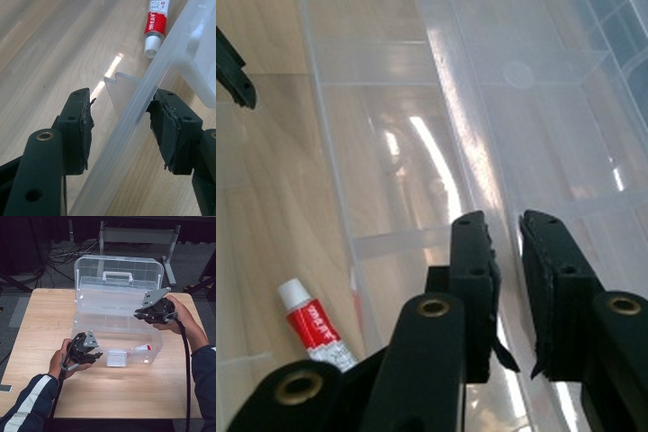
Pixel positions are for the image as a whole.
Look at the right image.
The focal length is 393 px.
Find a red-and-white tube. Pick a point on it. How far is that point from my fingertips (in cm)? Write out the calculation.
Where the fingertips would meet: at (501, 238), depth: about 11.2 cm
Red-and-white tube: at (310, 326), depth: about 23.1 cm
Forward = object depth - fingertip depth = 23.1 - 11.2 = 11.9 cm
Right of the fingertips: about -10.4 cm
Down from the fingertips: about 5.9 cm
Total distance = sqrt(forward^2 + right^2 + down^2) = sqrt(11.9^2 + (-10.4)^2 + 5.9^2) = 16.9 cm
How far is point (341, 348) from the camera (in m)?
0.238
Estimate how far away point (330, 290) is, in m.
0.262
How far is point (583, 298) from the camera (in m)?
0.074
